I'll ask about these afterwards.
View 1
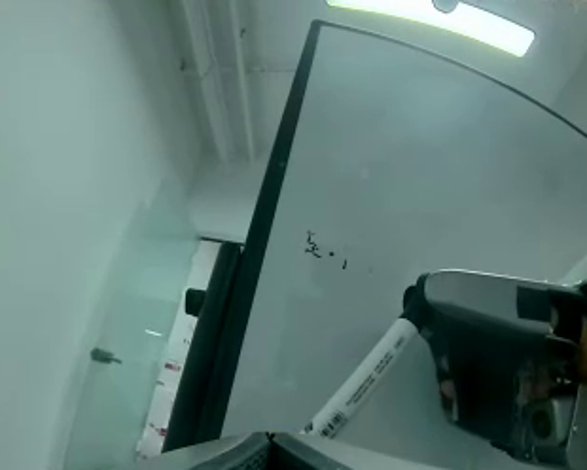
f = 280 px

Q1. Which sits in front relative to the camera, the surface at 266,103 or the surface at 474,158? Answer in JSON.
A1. {"estimate": "surface at 474,158"}

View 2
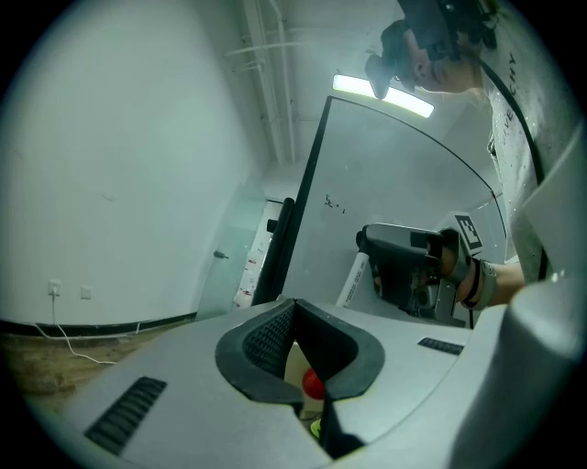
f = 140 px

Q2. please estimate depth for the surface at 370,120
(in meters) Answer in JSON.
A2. {"estimate_m": 0.40}

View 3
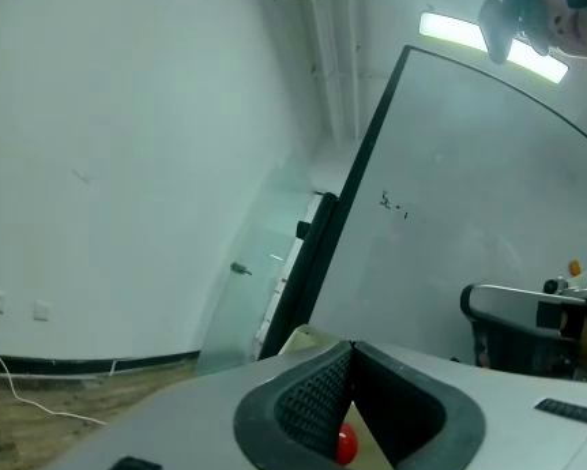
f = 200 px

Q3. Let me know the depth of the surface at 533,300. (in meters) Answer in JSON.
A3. {"estimate_m": 0.08}

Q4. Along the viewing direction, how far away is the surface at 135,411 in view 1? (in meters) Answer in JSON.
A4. {"estimate_m": 1.98}

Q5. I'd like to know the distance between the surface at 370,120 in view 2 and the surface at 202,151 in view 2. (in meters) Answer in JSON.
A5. {"estimate_m": 1.70}

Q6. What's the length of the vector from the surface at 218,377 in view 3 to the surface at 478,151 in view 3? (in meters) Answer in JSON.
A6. {"estimate_m": 0.46}

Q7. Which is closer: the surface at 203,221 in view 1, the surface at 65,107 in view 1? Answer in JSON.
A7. {"estimate": "surface at 65,107 in view 1"}

